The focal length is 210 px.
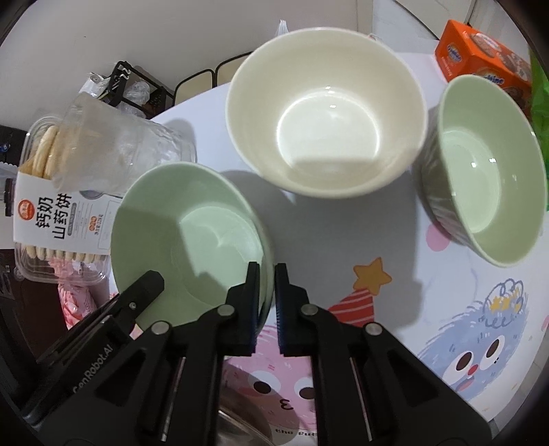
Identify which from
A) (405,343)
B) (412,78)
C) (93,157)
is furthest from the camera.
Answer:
(405,343)

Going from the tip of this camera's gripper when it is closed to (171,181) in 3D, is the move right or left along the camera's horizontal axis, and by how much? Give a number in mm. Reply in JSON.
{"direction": "left", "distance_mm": 60}

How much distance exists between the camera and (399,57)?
74 millimetres

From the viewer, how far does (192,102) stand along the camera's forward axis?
18.7 cm

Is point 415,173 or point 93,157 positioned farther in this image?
point 415,173

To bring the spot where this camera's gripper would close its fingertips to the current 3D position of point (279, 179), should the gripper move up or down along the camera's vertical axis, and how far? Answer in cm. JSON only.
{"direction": "up", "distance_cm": 5.3}

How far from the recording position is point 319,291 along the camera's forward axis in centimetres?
14.3

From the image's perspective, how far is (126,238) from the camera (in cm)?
12.4

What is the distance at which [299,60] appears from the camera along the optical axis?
0.366 feet

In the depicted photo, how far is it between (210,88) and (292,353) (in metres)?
0.889

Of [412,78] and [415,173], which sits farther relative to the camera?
[415,173]

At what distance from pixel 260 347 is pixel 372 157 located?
0.577 feet

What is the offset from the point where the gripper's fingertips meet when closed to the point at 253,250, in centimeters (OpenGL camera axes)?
(-1.0, 1.2, -1.5)

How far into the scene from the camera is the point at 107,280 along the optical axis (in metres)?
0.233

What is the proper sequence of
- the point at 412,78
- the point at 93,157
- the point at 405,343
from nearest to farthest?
the point at 412,78, the point at 93,157, the point at 405,343

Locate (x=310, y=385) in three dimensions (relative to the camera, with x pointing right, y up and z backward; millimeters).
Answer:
(40, -152, -140)

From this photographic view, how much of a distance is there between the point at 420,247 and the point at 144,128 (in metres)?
0.222

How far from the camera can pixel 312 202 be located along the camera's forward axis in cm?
14.8

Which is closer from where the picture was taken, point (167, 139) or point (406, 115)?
point (406, 115)

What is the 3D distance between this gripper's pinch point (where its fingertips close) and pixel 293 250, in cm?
3.1

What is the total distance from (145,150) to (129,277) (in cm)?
9.3

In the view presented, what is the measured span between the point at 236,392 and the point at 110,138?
0.252 m

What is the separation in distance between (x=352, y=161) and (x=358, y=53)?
77 mm

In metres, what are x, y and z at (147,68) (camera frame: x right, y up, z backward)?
(-0.485, 0.603, -0.602)

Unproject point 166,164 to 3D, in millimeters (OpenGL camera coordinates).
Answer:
(-56, 29, -107)

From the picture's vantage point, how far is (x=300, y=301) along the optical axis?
0.085 meters

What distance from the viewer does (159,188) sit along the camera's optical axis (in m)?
0.124
